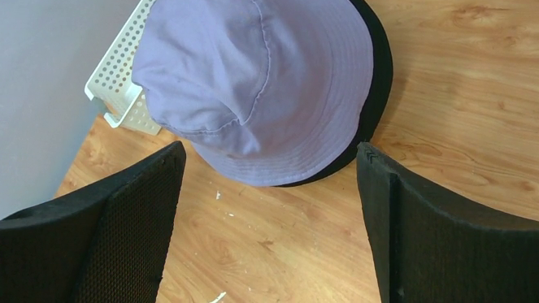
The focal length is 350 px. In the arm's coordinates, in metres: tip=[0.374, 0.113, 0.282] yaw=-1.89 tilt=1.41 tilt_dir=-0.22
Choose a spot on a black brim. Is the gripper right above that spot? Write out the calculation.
Black brim: pixel (383, 65)
Where the gripper would land: (419, 237)
Gap right in the picture ≈ 0.013 m (measured in the arm's xy plane; from this camera angle, the point appears left of the landing spot)
Gap up in the picture ≈ 0.151 m
Picture right, in the arm's axes = (cos(yaw), sin(yaw)) = (cos(-1.89), sin(-1.89)) = (-0.314, -0.949)
Picture up, in the arm's axes = (-sin(yaw), cos(yaw)) = (0.949, -0.314)
Move = gap right × picture right + gap up × picture up = 0.013 × (-0.314, -0.949) + 0.151 × (0.949, -0.314) = (0.139, -0.060) m
Target = tip + move = (0.374, 0.113) + (0.139, -0.060) = (0.513, 0.053) m
Length of the move = √(0.139² + (-0.060)²) = 0.151 m
Lined up (within 0.02 m)? 0.151 ≥ 0.02, so no
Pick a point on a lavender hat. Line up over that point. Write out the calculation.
Lavender hat: pixel (263, 58)
Where the gripper would land: (419, 237)
Gap right in the picture ≈ -0.044 m
Gap up in the picture ≈ 0.101 m
Picture right, in the arm's axes = (cos(yaw), sin(yaw)) = (cos(-1.89), sin(-1.89)) = (-0.314, -0.949)
Picture up, in the arm's axes = (-sin(yaw), cos(yaw)) = (0.949, -0.314)
Move = gap right × picture right + gap up × picture up = -0.044 × (-0.314, -0.949) + 0.101 × (0.949, -0.314) = (0.110, 0.010) m
Target = tip + move = (0.374, 0.113) + (0.110, 0.010) = (0.484, 0.123) m
Length of the move = √(0.110² + 0.010²) = 0.110 m
Lined up before moving (within 0.02 m)? 0.110 ≥ 0.02, so no
